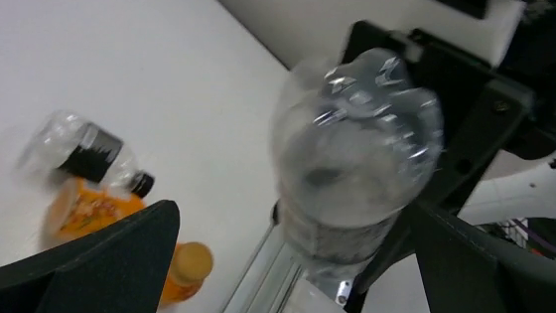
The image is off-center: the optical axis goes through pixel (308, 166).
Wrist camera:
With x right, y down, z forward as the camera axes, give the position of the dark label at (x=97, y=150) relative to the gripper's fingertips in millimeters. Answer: (-228, -34, 278)
